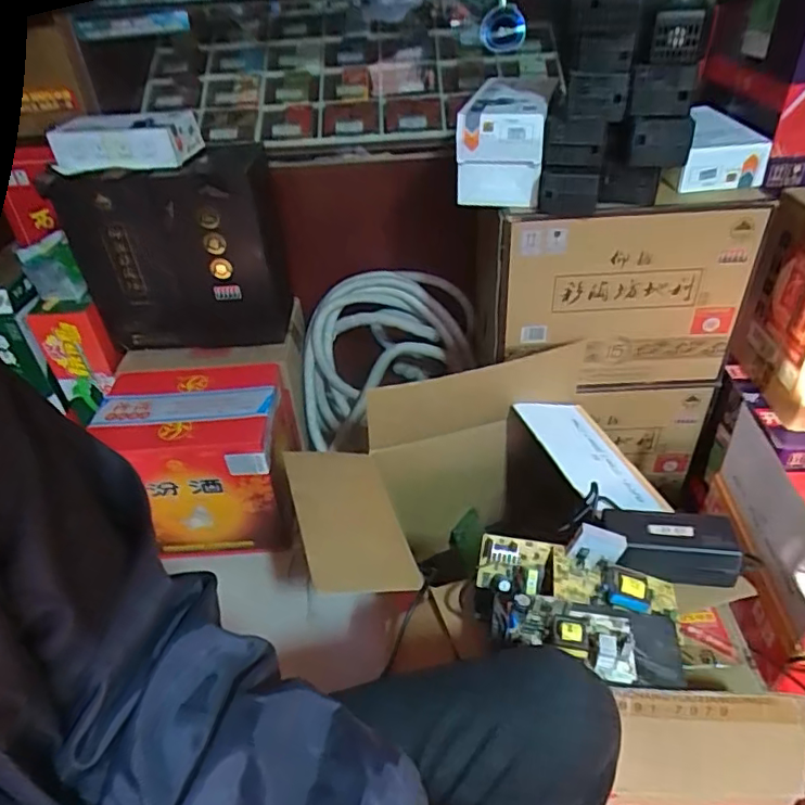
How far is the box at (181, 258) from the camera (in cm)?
115.2
